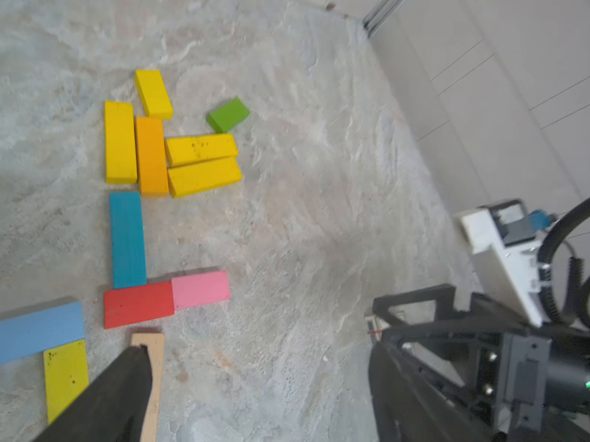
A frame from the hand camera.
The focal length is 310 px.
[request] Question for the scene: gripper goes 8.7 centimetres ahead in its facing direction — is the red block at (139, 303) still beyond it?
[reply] yes
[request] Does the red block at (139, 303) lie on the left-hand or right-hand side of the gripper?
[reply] left
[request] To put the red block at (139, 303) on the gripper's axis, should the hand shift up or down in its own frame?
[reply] down
